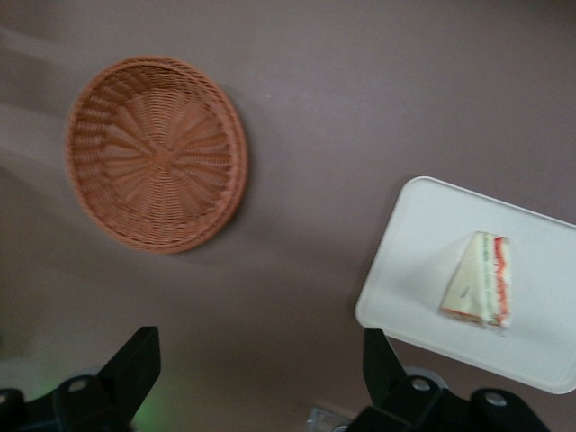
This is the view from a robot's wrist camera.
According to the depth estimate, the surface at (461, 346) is 575mm from the camera.
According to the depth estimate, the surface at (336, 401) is 619mm from the camera.
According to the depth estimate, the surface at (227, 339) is 622mm from the camera.
